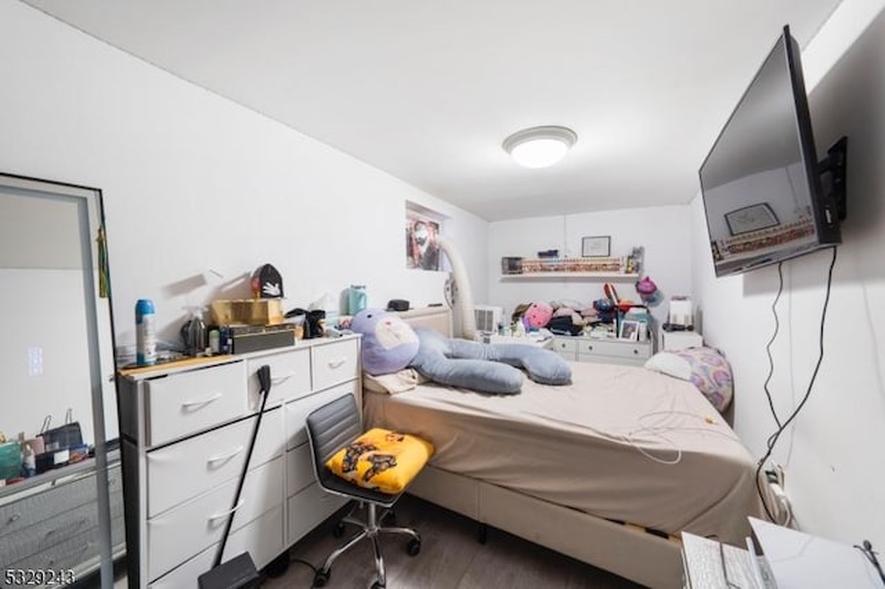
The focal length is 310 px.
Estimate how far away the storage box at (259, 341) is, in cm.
143.5
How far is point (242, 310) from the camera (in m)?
1.518
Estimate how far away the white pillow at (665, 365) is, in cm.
239.8
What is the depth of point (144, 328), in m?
1.217
